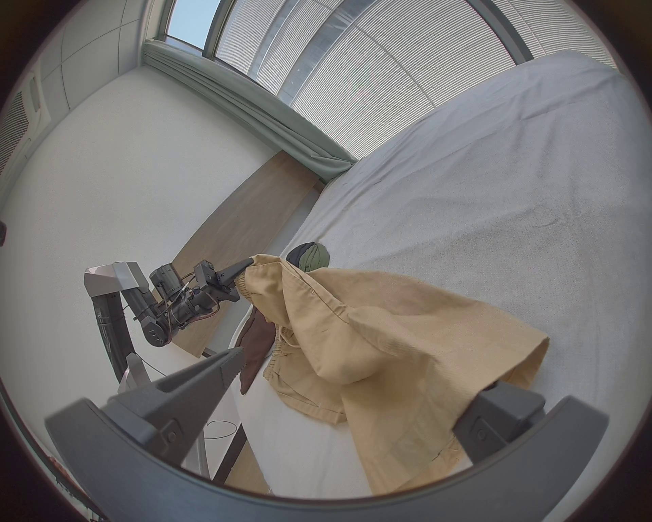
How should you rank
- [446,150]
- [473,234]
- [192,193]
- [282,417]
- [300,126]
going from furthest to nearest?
1. [300,126]
2. [192,193]
3. [446,150]
4. [282,417]
5. [473,234]

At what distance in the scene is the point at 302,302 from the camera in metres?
0.241

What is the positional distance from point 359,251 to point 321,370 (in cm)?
27.5

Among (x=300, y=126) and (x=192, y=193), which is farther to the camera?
(x=300, y=126)

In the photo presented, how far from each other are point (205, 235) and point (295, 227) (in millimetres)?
583

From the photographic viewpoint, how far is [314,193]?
1.358 metres

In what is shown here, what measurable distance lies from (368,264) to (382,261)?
0.036 metres

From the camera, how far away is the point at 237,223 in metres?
0.979

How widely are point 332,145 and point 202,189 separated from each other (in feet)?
3.018

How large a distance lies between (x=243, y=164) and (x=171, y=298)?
3.834ft

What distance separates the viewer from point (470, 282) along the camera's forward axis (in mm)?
166

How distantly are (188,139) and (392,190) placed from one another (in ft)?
4.682

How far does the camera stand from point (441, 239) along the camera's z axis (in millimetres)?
234

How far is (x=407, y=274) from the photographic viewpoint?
0.252 metres

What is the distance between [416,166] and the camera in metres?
0.431

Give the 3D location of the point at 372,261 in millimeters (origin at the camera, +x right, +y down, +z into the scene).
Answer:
(92, 0, 342)

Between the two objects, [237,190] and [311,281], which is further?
[237,190]

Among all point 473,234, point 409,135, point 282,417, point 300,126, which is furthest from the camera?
point 300,126

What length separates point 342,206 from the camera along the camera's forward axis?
2.315 feet

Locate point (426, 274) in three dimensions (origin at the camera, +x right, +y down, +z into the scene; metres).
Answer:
(0.141, 0.018, 0.224)

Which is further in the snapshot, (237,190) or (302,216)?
(302,216)

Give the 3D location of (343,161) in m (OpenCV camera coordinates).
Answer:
(0.127, -0.708, 1.154)

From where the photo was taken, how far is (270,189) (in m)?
1.138
